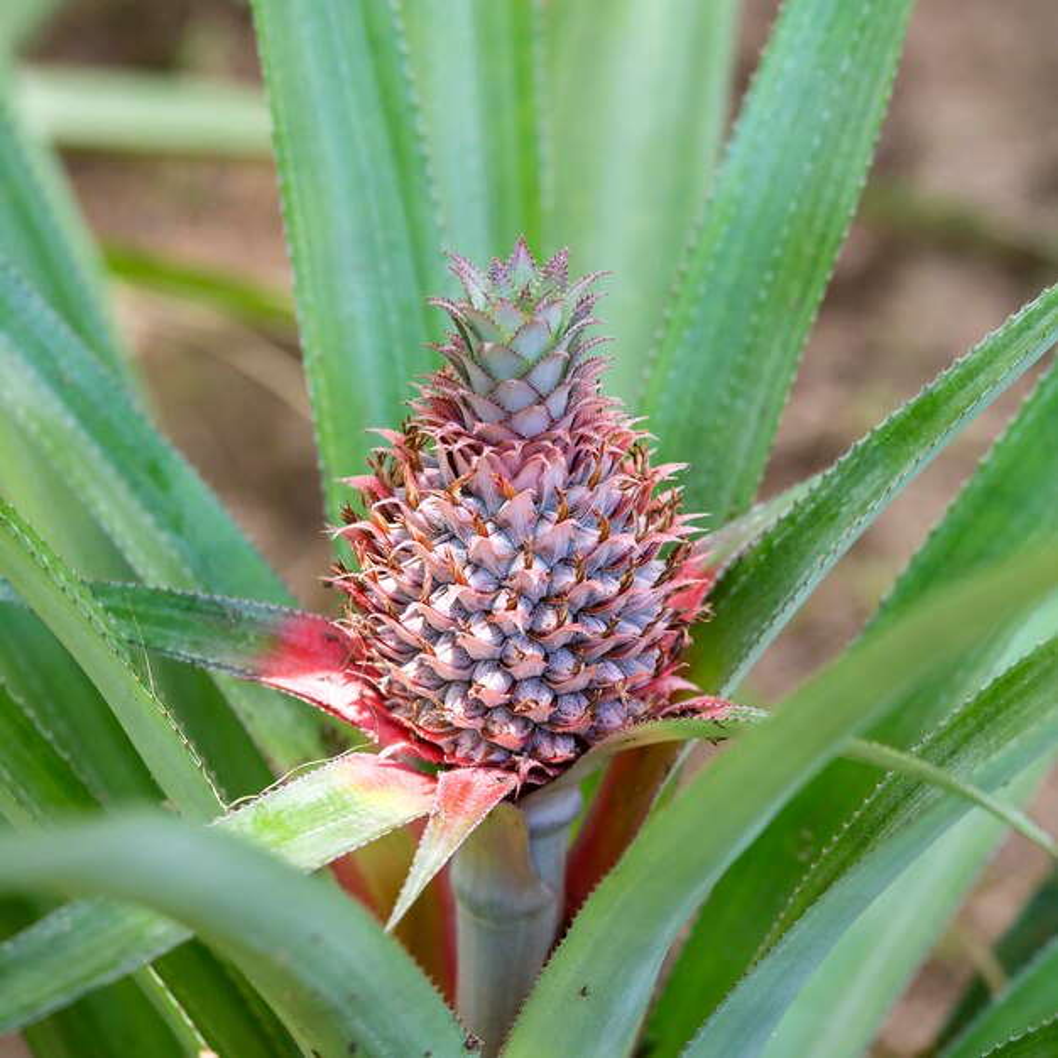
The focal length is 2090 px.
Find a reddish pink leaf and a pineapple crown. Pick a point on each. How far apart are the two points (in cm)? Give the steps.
Reddish pink leaf: pixel (333, 678), depth ~ 52.8 cm
Pineapple crown: pixel (519, 343), depth ~ 49.4 cm
Offset across the image ~ 9.4 cm
Depth offset = 52.8 - 49.4 = 3.4 cm
Total distance = sqrt(offset across the image**2 + depth offset**2) = sqrt(9.4**2 + 3.4**2) = 10.0 cm
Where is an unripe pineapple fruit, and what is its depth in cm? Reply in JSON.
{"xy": [518, 539], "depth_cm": 50.2}
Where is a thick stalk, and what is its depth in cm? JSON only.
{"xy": [509, 908], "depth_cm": 53.6}
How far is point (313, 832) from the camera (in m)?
0.46
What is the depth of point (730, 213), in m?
0.61
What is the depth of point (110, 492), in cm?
58.5
